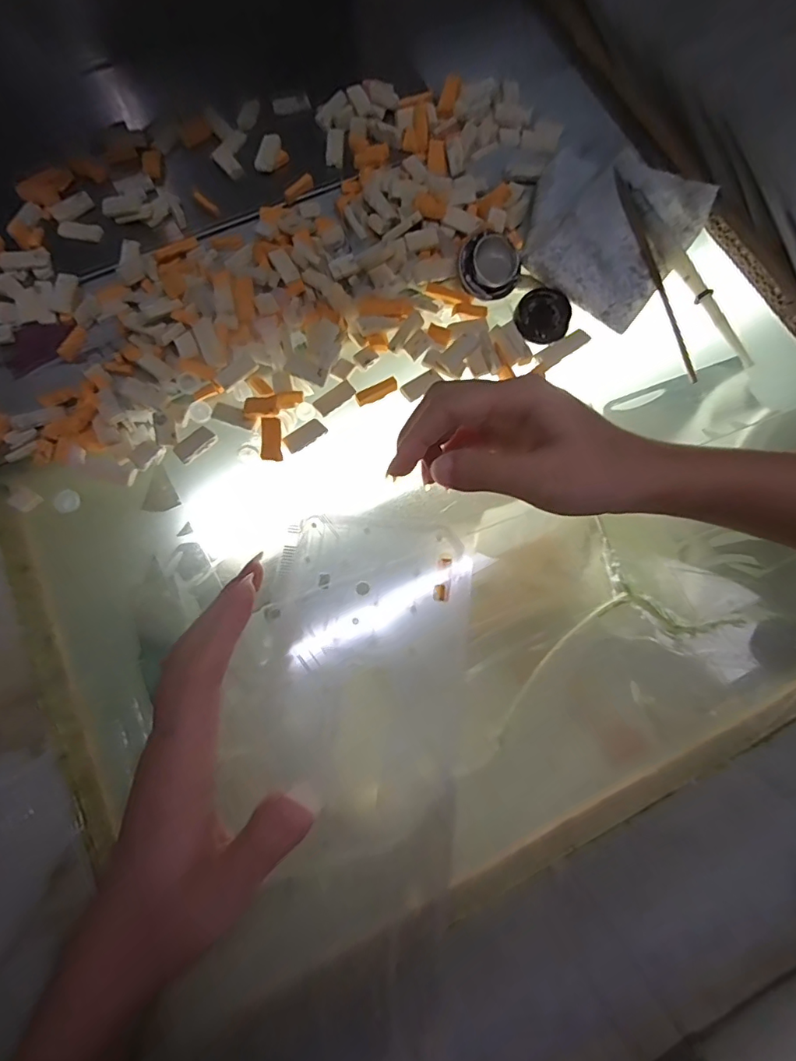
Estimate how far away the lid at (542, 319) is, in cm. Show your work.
Opposite edges: (542, 286), (542, 346)
Physical size ≈ 3.5 cm
Size in the image = 346 - 286 = 60 px
Focal length ≈ 510 px
Depth = focal length · physical size / size in the image = 510 · 3.5 / 60 = 29.8 cm
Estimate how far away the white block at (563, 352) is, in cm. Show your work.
Opposite edges: (532, 371), (585, 332)
Physical size ≈ 3.9 cm
Size in the image = √((585 - 532)² + (371 - 332)²) = 66 px
Depth = focal length · physical size / size in the image = 510 · 3.9 / 66 = 30.1 cm
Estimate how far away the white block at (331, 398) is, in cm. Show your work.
Opposite edges: (317, 411), (352, 386)
Physical size ≈ 2.4 cm
Size in the image = √((352 - 317)² + (411 - 386)²) = 43 px
Depth = focal length · physical size / size in the image = 510 · 2.4 / 43 = 28.5 cm
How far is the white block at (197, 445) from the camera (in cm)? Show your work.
Opposite edges: (178, 458), (212, 431)
Physical size ≈ 2.4 cm
Size in the image = √((212 - 178)² + (458 - 431)²) = 43 px
Depth = focal length · physical size / size in the image = 510 · 2.4 / 43 = 28.5 cm
